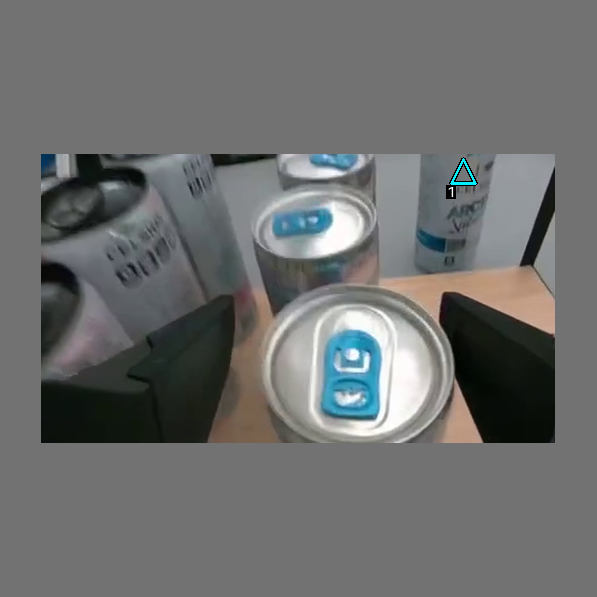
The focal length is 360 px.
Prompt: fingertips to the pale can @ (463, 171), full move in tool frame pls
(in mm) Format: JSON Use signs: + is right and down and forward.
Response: {"right_mm": 120, "down_mm": -13, "forward_mm": 185}

